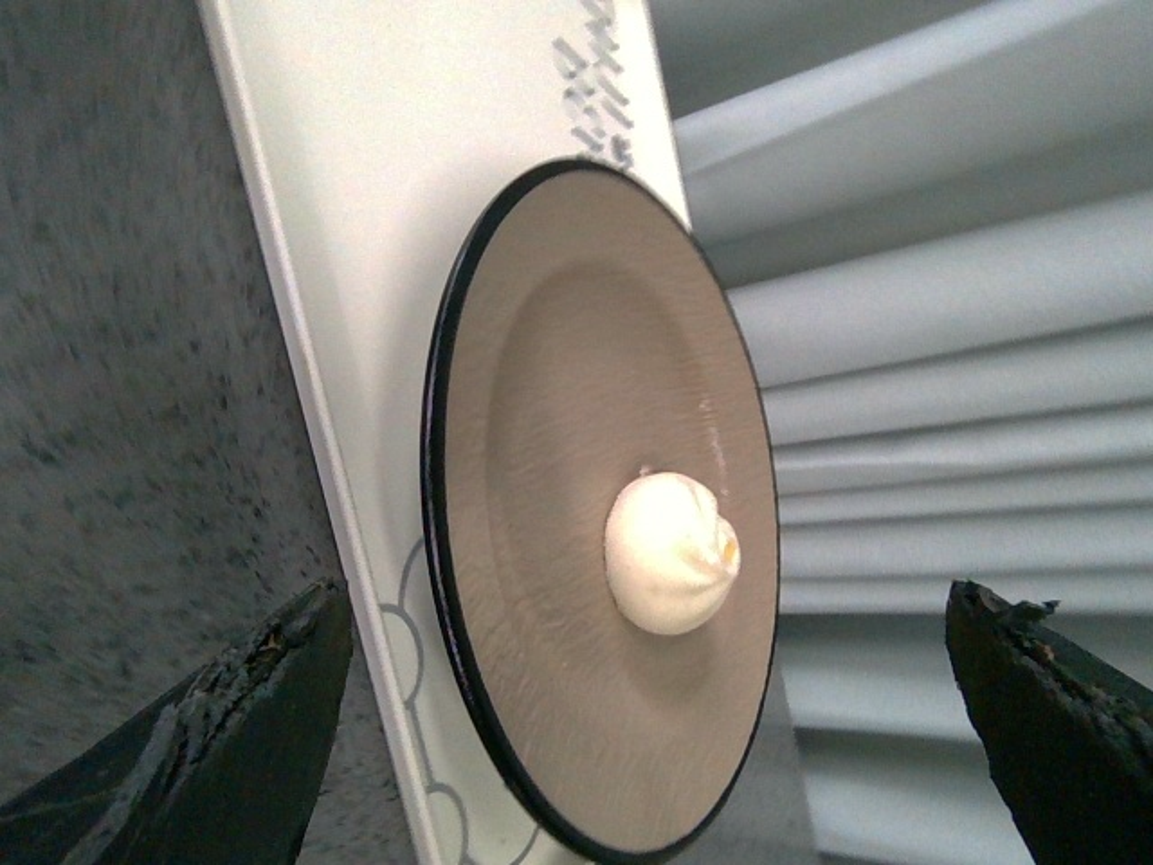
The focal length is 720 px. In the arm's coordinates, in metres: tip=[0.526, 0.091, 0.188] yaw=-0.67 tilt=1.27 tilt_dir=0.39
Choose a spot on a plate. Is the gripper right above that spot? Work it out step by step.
Plate: at (590, 368)
Spot straight below the gripper: (185, 659)
Gap right in the picture ~ 0.097 m
Gap up in the picture ~ 0.113 m
Picture right, in the arm's axes = (cos(yaw), sin(yaw)) = (cos(-0.67), sin(-0.67)) = (0.784, -0.621)
Picture up, in the arm's axes = (-sin(yaw), cos(yaw)) = (0.621, 0.784)
Move = gap right * picture right + gap up * picture up = 0.097 * (0.784, -0.621) + 0.113 * (0.621, 0.784) = (0.146, 0.028) m
Goal = tip + move = (0.526, 0.091) + (0.146, 0.028) = (0.672, 0.119) m
Length of the move = sqrt(0.146**2 + 0.028**2) = 0.149 m
Lined up (within 0.02 m)? 0.149 >= 0.02, so no
